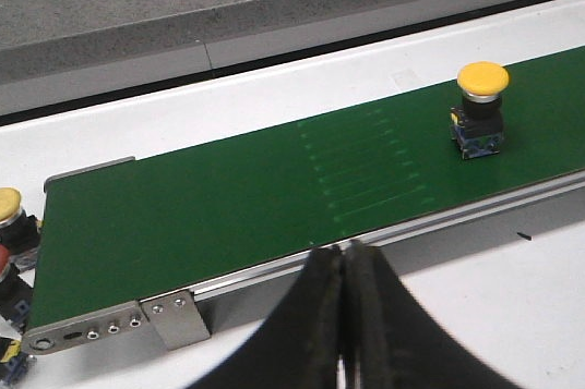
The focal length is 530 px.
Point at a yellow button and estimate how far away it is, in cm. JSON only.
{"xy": [481, 78], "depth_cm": 41.2}
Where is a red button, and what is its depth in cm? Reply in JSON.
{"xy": [1, 254], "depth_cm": 41.0}
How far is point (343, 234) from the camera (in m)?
0.401
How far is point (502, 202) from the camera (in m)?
0.421
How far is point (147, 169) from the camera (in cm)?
47.0
